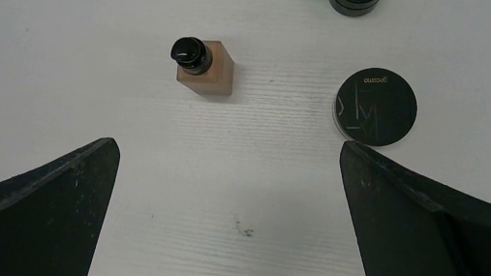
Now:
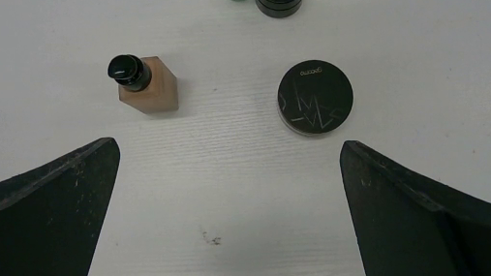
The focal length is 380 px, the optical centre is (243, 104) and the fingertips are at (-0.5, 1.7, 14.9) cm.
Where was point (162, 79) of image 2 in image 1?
[222, 65]
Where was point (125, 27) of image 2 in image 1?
[190, 3]
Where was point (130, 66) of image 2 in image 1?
[193, 50]
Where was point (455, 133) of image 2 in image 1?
out of view
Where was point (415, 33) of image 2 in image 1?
out of view
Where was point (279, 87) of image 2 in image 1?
[339, 90]
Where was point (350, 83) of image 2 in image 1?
[415, 99]
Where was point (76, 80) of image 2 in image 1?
[135, 50]
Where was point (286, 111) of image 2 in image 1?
[342, 117]
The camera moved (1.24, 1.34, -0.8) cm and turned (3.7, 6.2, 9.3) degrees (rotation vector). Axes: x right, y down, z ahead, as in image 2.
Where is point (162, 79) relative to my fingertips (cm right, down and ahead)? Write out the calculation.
Match in image 1: (222, 65)
Lens distortion: small
With the camera's turn undone = (222, 65) rotated by (-3.7, -6.2, -9.3) degrees = (177, 97)
Parallax in y = 97 - 79 = 18 px
Pixels from centre = 97 - 104 = -7 px
Depth = (focal length * move down - pixels from centre * move ahead) / parallax = (380 * 1.34 - (-7) * (-0.8)) / 18 = (509.2 - 5.6) / 18 = 503.6 / 18 = 28.0 cm
Right of the camera = (x - centre x) * depth / focal length = (162 - 243) * 28.0 / 380 = -6.0 cm
Down from the camera = (y - centre y) * depth / focal length = (79 - 104) * 28.0 / 380 = -1.8 cm
Offset = (right, down, depth) - fingertips = (-6.0, -1.8, 28.0) - (-0.5, 1.7, 14.9) = (-5.5, -3.5, 13.1) cm
Between the fingers? no
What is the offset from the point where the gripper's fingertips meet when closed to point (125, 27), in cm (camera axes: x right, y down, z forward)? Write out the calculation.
Match in image 1: (190, 3)
Lens distortion: small
With the camera's turn undone = (190, 3) rotated by (-3.7, -6.2, -9.3) degrees = (135, 40)
Parallax in y = 40 - 27 = 13 px
Pixels from centre = 40 - 104 = -64 px
Depth = (focal length * move down - pixels from centre * move ahead) / parallax = (380 * 1.34 - (-64) * (-0.8)) / 13 = (509.2 - 51.2) / 13 = 458 / 13 = 35.2 cm
Right of the camera = (x - centre x) * depth / focal length = (125 - 243) * 35.2 / 380 = -10.9 cm
Down from the camera = (y - centre y) * depth / focal length = (27 - 104) * 35.2 / 380 = -7.1 cm
Offset = (right, down, depth) - fingertips = (-10.9, -7.1, 35.2) - (-0.5, 1.7, 14.9) = (-10.4, -8.8, 20.3) cm
Between the fingers? no
